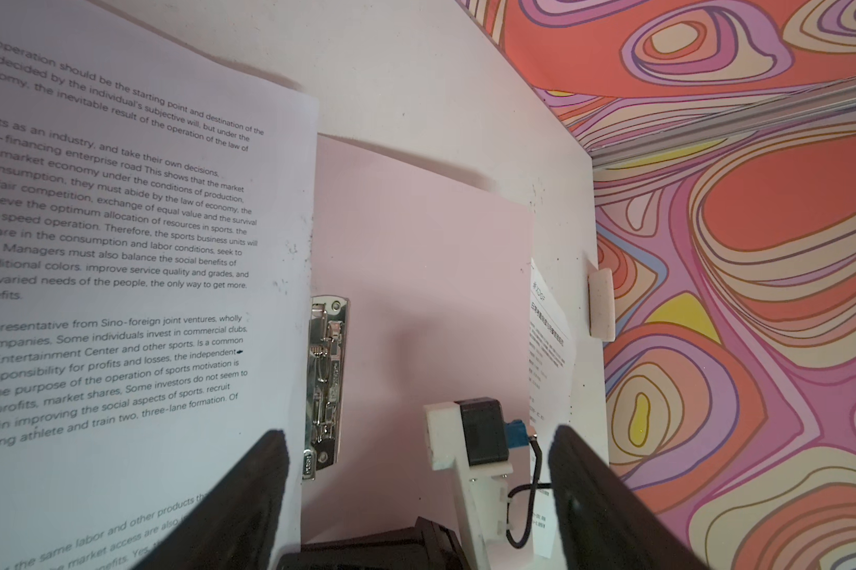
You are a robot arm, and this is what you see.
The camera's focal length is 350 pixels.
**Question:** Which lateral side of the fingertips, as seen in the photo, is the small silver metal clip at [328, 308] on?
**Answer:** Left

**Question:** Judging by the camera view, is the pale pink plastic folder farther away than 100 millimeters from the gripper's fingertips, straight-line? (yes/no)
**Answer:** Yes

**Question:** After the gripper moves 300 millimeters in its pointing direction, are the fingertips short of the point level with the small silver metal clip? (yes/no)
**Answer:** No

